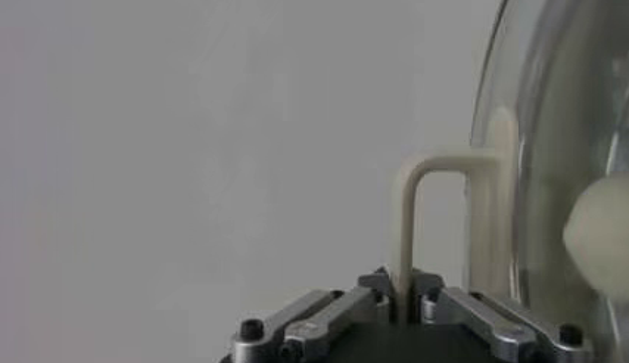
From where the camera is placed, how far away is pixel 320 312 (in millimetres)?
182

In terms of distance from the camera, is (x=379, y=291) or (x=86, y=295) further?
(x=86, y=295)

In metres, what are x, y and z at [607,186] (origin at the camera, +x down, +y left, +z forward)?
(0.004, -0.175, 0.269)

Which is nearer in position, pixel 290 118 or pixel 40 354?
pixel 290 118

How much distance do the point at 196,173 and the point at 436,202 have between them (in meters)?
0.257

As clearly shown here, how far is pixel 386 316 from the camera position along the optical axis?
206mm

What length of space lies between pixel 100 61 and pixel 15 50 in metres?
0.088

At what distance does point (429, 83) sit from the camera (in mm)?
501

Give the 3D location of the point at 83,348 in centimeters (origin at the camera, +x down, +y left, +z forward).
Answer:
(17.8, 24.4, 56.1)

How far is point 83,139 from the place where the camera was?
0.535 metres

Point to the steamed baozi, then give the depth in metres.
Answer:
(625, 238), 0.249 metres

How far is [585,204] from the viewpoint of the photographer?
273mm

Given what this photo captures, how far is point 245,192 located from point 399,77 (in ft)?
0.670

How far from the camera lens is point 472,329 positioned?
0.172 metres

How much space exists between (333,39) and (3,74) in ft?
1.120

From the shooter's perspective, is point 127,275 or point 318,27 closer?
point 318,27

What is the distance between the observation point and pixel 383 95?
1.664ft

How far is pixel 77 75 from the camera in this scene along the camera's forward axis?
52.8 centimetres
